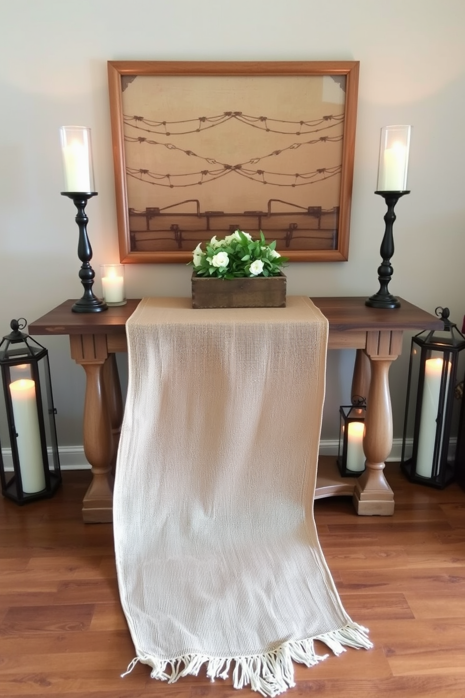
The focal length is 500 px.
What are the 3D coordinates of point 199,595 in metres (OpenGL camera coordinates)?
(-0.09, -0.72, -1.45)

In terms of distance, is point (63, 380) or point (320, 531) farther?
point (63, 380)

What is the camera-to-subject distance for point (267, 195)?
6.44 feet

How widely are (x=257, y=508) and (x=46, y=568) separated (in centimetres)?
71

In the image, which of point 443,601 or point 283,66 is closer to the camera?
point 443,601

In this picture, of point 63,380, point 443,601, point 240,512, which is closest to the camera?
point 443,601

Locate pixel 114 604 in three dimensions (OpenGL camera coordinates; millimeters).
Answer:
(-344, -744, -1463)

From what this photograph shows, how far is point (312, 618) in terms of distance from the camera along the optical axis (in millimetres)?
1385

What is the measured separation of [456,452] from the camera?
7.03 feet

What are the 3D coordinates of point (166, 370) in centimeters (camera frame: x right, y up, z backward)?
(-21, -7, -161)

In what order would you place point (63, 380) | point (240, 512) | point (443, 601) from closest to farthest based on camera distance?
1. point (443, 601)
2. point (240, 512)
3. point (63, 380)

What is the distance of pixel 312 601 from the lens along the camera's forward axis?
144 centimetres

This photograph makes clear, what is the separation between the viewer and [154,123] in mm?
1881

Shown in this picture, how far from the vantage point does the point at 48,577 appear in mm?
1572

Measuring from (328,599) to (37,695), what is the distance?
2.58ft

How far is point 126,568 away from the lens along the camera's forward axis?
1556mm

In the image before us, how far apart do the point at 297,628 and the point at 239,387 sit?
2.31 feet

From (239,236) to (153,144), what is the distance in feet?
1.76

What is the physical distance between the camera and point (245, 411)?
5.44 feet

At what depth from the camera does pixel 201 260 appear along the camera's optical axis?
1.72 metres

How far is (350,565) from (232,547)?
38cm

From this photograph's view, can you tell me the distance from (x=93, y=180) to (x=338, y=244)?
96 centimetres
